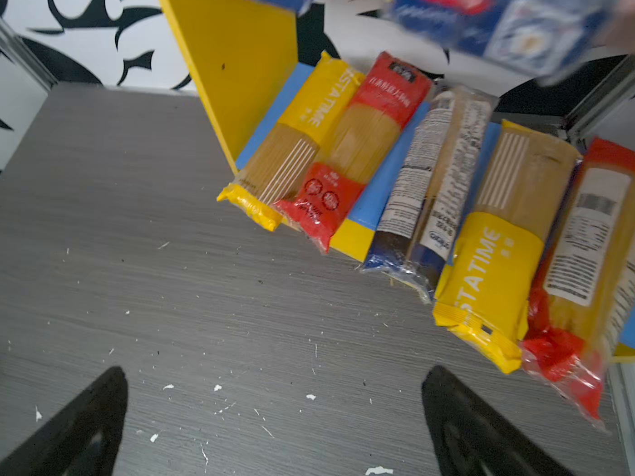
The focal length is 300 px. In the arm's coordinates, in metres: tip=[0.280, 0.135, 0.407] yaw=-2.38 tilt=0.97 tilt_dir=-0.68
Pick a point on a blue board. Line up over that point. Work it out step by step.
Blue board: at (371, 195)
Spot straight below the gripper: (324, 380)
Offset right in the image ≈ 0.077 m
Offset up in the image ≈ 0.191 m
Image right, in the arm's axes = (cos(yaw), sin(yaw)) = (cos(-2.38), sin(-2.38)) = (-0.724, -0.690)
Image up, in the arm's axes = (-sin(yaw), cos(yaw)) = (0.690, -0.724)
Move = offset right × image right + offset up × image up = 0.077 × (-0.724, -0.690) + 0.191 × (0.690, -0.724) = (0.076, -0.191) m
Target = tip + move = (0.280, 0.135) + (0.076, -0.191) = (0.356, -0.056) m
Distance to move = √(0.076² + (-0.191)²) = 0.206 m
Lined up before moving (within 0.02 m)? 0.206 ≥ 0.02, so no
